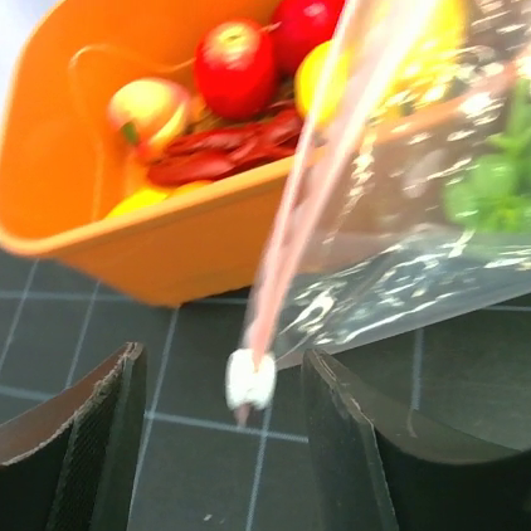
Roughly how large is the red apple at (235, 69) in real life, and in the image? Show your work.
Real size ≈ 7.1 cm
Opposite edges: (195, 77), (274, 62)
Size in pixels = √((274 - 195)² + (77 - 62)²) = 80 px
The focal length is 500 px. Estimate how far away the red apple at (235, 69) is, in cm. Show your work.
Distance = focal length × real size / size in pixels = 500 × 7.1 / 80 = 44.4 cm
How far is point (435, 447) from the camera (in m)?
0.074
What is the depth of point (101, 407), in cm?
10.2
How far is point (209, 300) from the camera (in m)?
0.450
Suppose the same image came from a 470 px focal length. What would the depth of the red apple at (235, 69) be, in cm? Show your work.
Distance = focal length × real size / size in pixels = 470 × 7.1 / 80 = 41.7 cm
